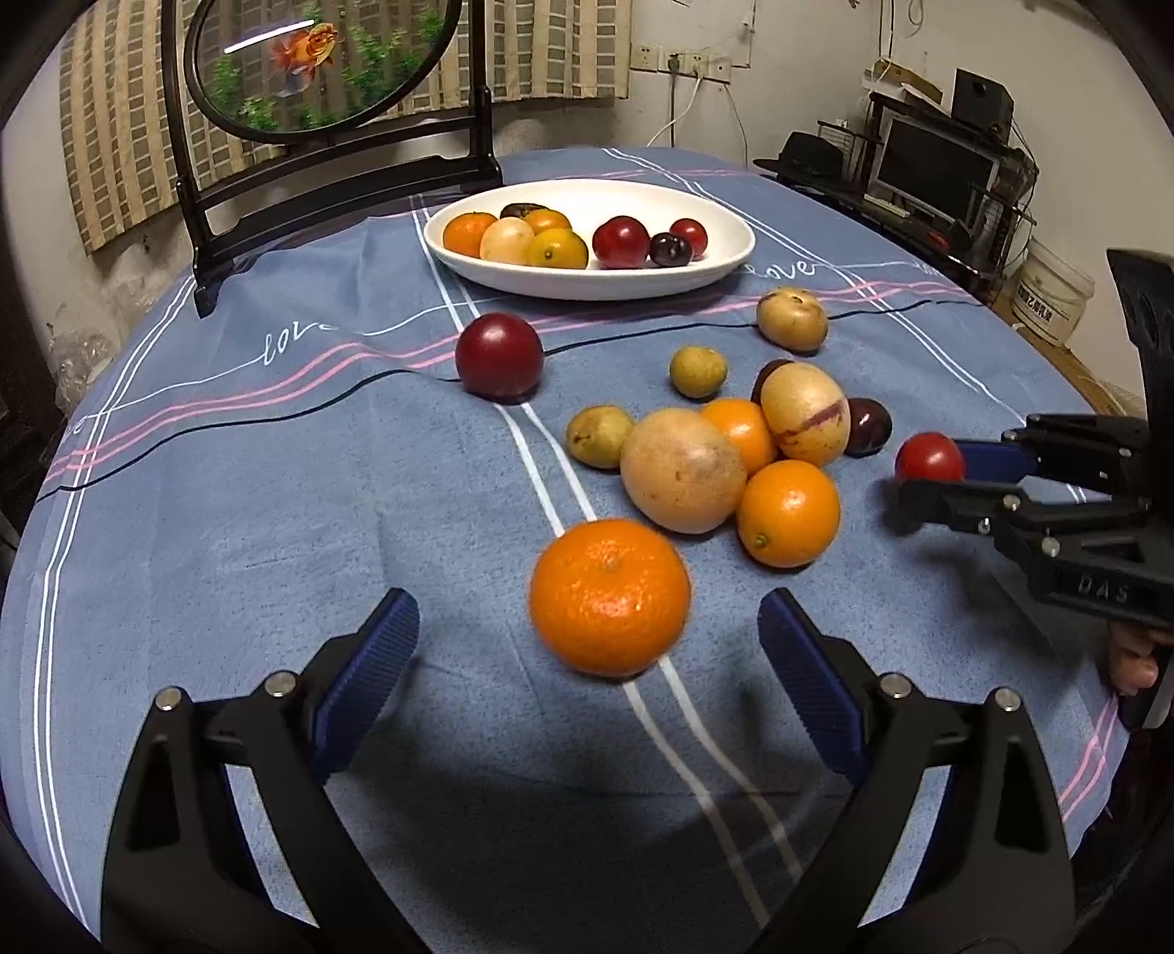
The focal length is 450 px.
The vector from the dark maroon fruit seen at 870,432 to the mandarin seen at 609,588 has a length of 15 centimeters.
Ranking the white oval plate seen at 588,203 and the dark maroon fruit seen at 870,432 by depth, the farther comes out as the white oval plate.
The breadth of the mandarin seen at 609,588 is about 4 centimeters.
